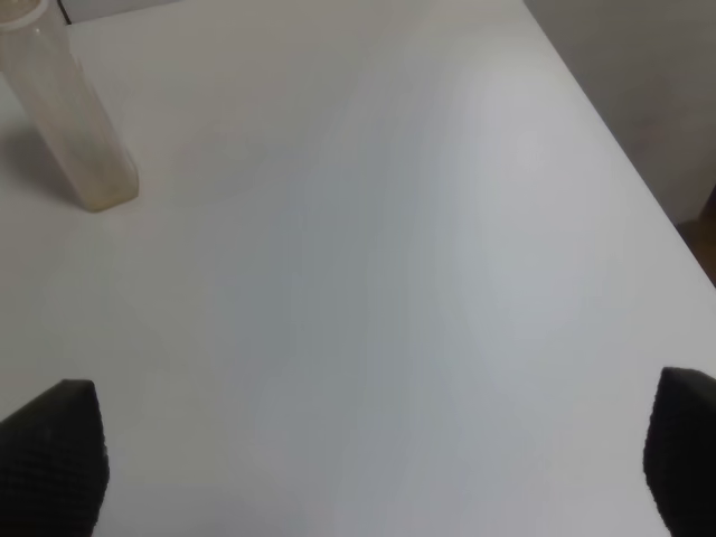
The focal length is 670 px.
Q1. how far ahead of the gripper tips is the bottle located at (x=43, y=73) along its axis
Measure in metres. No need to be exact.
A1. 0.32

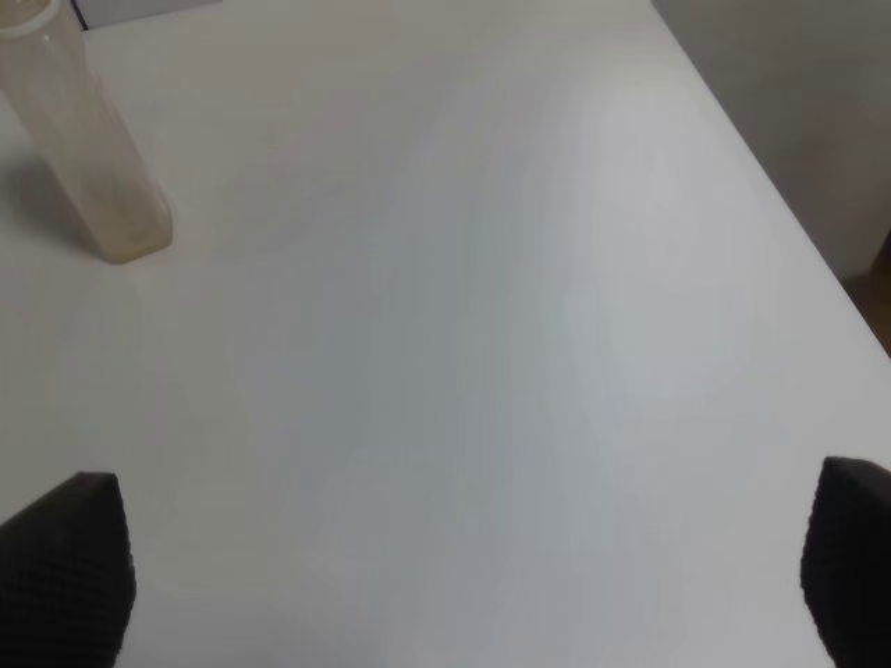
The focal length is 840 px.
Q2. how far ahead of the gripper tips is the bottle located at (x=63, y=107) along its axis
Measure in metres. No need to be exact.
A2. 0.33

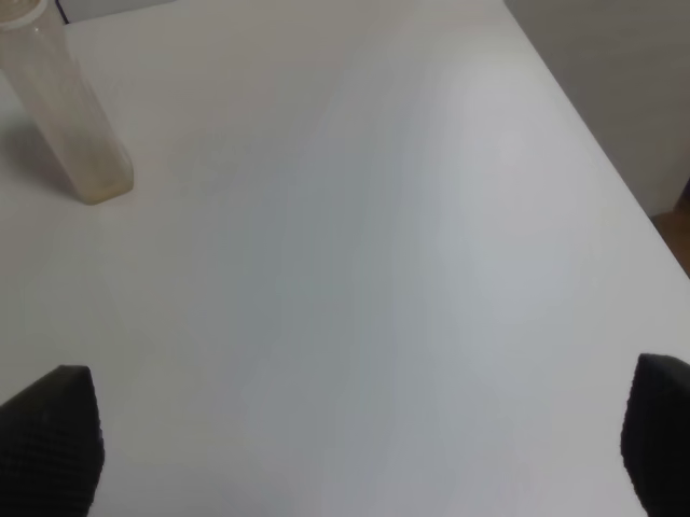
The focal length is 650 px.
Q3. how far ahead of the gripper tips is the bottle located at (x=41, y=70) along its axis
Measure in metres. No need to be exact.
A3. 0.32

